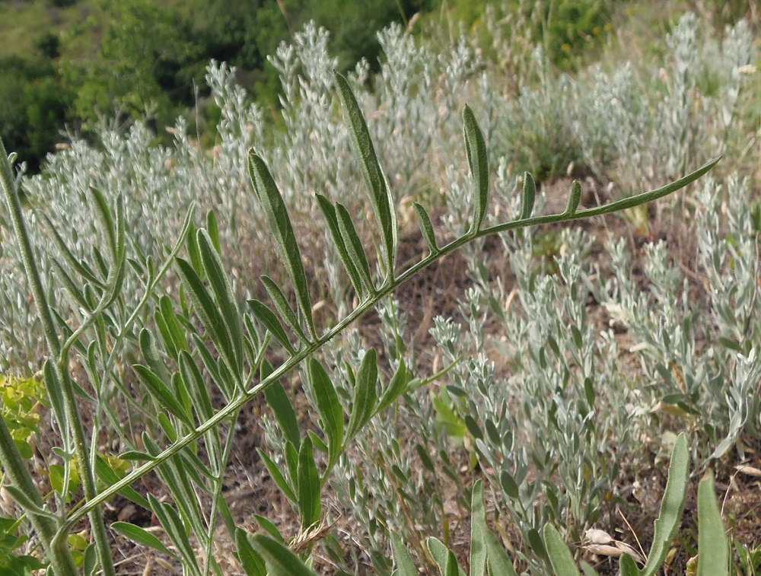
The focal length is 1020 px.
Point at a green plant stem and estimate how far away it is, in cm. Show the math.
Position in the image: (365, 309)
Edges: (64, 528), (717, 158)
Span in the image = √((717 - 64)² + (528 - 158)²) = 751 px
Real span ≈ 15.4 cm
Distance from the camera = focal length · real span / span in the image = 1020 · 15.4 / 751 = 20.9 cm
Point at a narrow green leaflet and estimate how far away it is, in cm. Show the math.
Position in the image: (371, 173)
Edges: (338, 73), (393, 278)
Span in the image = √((393 - 338)² + (278 - 73)²) = 212 px
Real span ≈ 4.3 cm
Distance from the camera = focal length · real span / span in the image = 1020 · 4.3 / 212 = 20.7 cm
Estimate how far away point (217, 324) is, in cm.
22.0
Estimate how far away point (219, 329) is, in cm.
21.9
